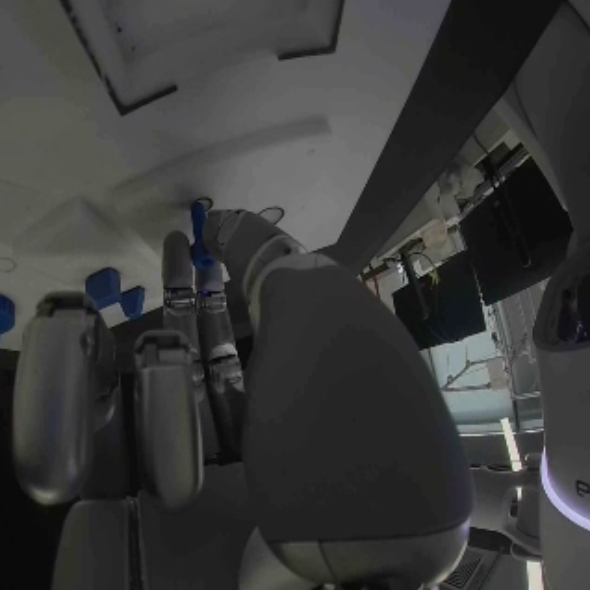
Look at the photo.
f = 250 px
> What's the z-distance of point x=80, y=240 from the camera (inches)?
roughly 4.0 inches
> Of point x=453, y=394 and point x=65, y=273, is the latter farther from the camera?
nope
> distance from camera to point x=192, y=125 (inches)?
roughly 3.4 inches
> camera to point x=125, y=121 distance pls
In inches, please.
roughly 2.8 inches
